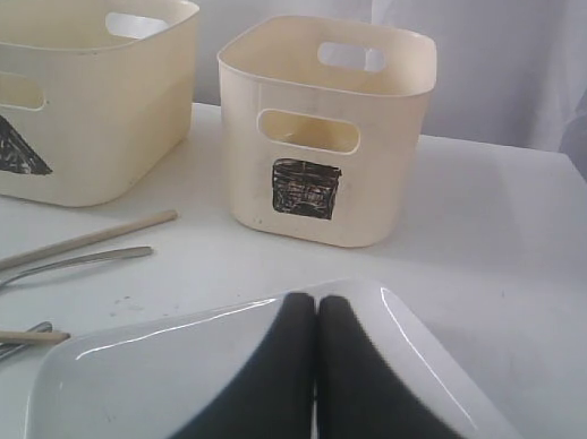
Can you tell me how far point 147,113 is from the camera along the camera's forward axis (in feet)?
1.741

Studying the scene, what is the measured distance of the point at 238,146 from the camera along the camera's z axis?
457 millimetres

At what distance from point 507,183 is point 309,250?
10.66 inches

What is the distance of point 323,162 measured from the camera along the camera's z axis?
43.8 cm

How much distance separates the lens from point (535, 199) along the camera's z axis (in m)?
0.593

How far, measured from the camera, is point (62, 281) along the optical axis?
436 millimetres

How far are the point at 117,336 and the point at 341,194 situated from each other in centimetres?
19.8

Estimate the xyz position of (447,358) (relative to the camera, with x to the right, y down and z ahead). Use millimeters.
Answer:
(103, 93, 380)

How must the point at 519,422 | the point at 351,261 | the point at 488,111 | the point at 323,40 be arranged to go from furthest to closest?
the point at 488,111 → the point at 323,40 → the point at 351,261 → the point at 519,422

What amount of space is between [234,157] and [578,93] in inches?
20.08

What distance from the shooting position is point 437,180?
24.38 inches

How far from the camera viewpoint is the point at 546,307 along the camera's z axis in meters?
0.442

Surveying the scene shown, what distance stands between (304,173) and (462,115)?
0.401 m

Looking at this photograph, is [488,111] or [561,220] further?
[488,111]

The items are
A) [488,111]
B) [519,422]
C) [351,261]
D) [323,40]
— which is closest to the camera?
[519,422]

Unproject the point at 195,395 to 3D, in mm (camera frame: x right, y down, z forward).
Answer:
(-59, 106, 350)

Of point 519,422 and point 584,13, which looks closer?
point 519,422

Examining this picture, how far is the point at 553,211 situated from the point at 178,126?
417 millimetres

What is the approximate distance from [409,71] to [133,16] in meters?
0.328

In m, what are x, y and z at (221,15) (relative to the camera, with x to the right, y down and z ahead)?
(-0.097, -0.274, 0.739)

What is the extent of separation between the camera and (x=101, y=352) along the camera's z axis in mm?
371

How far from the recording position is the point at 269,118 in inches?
17.75
